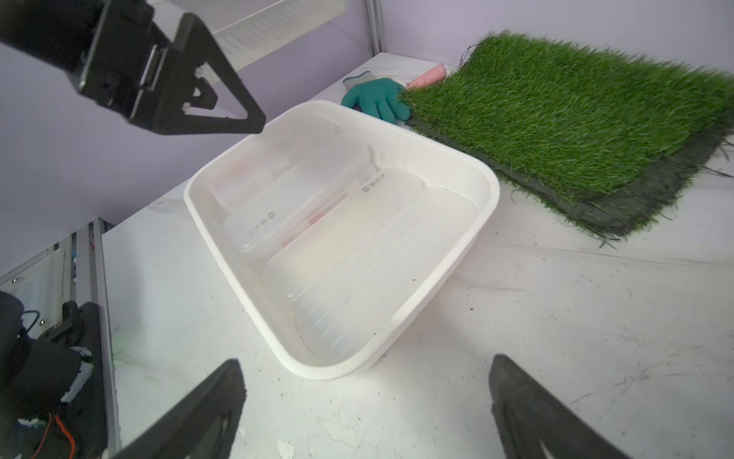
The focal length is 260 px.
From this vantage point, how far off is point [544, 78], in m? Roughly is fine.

0.39 meters

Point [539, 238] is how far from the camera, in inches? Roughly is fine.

11 inches

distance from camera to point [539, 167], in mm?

308 millimeters

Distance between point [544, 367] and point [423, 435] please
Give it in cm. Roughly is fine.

11 centimeters

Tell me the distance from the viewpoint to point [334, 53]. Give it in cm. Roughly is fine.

64 centimeters

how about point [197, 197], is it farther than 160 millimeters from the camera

yes

